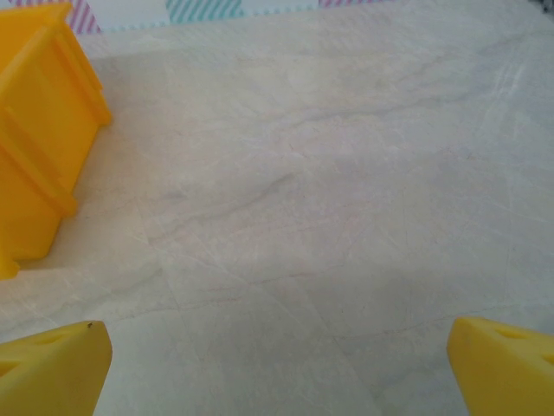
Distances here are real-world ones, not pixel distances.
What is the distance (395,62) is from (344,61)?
43 mm

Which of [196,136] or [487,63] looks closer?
[196,136]

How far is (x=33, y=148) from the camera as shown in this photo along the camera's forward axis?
17.5 centimetres

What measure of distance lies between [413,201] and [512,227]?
0.167 feet

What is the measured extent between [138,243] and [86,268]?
0.030 meters

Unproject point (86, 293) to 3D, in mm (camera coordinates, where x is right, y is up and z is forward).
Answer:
(-99, -44, 178)

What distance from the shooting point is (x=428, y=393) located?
0.443 ft

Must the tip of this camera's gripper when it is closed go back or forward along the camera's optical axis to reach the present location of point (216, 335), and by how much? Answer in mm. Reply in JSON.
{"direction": "forward", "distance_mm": 65}

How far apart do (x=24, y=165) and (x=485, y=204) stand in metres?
0.245

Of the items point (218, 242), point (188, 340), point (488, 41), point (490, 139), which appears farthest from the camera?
point (488, 41)

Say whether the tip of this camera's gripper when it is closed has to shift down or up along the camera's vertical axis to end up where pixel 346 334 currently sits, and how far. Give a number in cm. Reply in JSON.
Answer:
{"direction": "down", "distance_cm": 2.1}

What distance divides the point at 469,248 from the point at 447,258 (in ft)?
0.045

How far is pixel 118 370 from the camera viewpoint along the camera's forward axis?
152mm

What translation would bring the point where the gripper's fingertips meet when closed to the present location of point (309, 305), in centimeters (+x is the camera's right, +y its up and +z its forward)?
(1.6, -1.1, 7.0)

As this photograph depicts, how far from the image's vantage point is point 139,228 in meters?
0.202

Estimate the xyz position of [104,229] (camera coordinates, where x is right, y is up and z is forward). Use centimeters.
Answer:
(-10.2, -1.2, 20.4)

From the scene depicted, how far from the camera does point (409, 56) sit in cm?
29.0

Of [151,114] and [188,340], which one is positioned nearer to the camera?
[188,340]

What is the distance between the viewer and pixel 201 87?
29.0 cm

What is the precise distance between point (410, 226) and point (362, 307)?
55mm

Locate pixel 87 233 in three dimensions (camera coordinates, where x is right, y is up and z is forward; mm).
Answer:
(-111, -15, 203)

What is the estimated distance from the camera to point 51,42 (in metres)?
0.203

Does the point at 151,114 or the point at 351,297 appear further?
the point at 151,114

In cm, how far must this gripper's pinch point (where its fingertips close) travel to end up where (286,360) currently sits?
6.4

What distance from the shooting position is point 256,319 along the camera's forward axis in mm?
161

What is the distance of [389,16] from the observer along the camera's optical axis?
1.118 ft

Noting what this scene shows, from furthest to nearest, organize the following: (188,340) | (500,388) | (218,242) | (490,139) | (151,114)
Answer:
1. (151,114)
2. (490,139)
3. (218,242)
4. (188,340)
5. (500,388)
